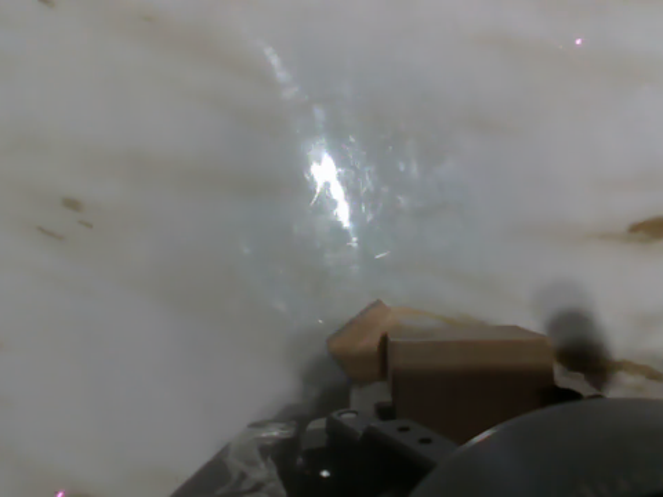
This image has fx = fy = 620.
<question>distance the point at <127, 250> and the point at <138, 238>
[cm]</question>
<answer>Close to 0.8 cm.</answer>
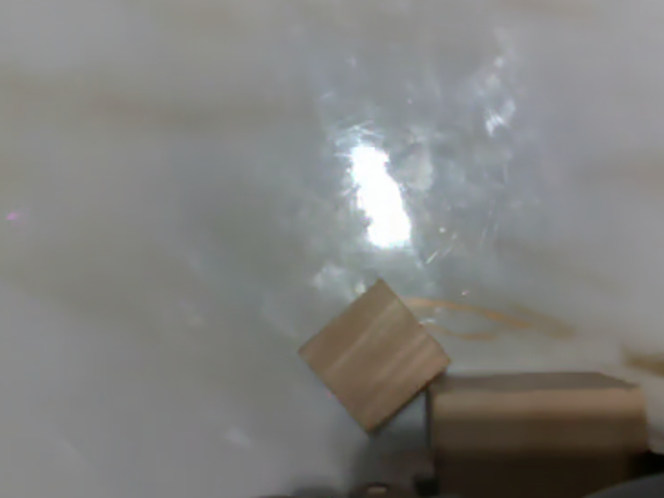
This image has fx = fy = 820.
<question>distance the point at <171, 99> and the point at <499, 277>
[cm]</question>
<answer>Close to 11.3 cm.</answer>
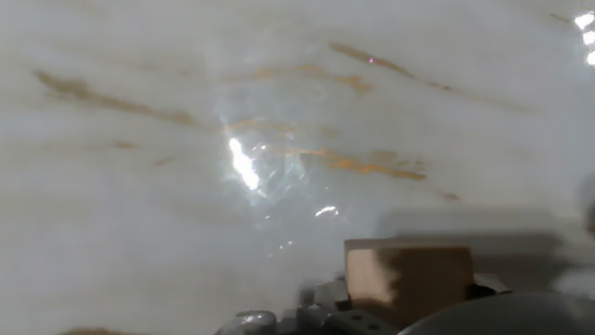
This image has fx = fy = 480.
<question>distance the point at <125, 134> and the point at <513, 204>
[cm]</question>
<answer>Close to 22.4 cm.</answer>
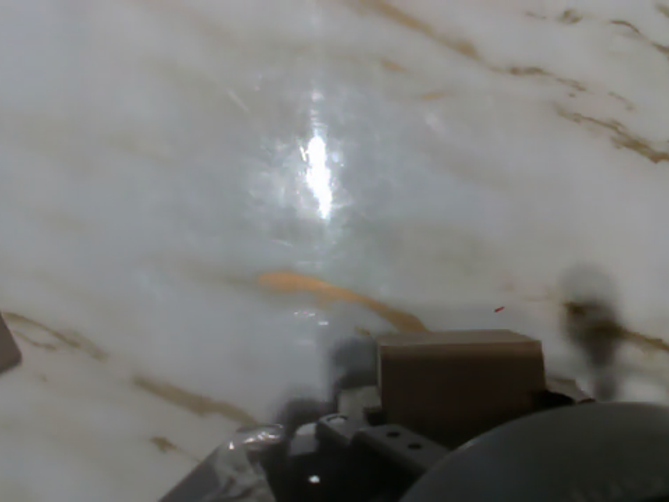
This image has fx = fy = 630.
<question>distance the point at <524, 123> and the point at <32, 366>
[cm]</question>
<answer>Close to 26.2 cm.</answer>
